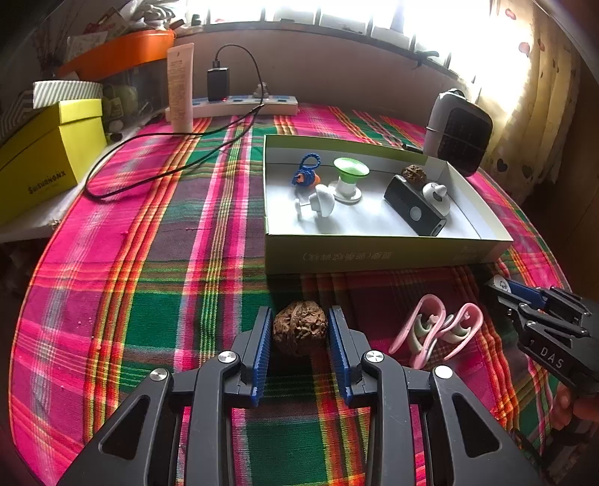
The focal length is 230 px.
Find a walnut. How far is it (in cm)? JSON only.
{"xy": [300, 326], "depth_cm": 10.3}
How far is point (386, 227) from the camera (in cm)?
19.0
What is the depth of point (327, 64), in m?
0.436
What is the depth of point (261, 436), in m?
0.086
